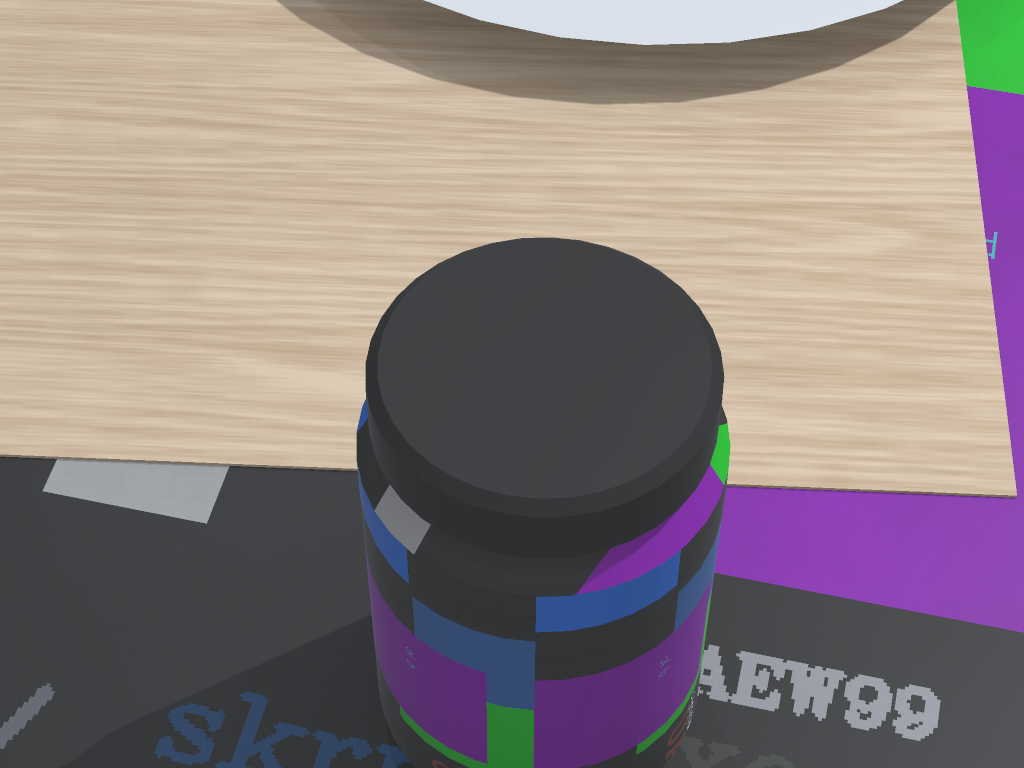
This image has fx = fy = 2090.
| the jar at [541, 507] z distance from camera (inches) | 12.2 |
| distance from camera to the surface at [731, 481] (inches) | 17.1 |
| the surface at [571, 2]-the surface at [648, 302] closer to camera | surface at [648, 302] |
